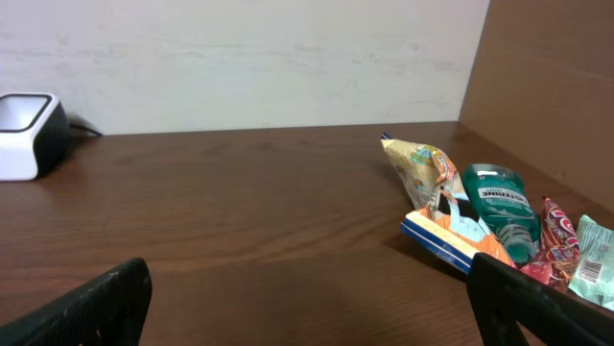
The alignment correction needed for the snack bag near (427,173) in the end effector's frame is 14.1 cm right and 8.0 cm down.
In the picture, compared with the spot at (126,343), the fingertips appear higher.
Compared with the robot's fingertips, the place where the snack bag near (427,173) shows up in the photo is higher.
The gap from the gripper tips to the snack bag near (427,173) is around 30.3 cm.
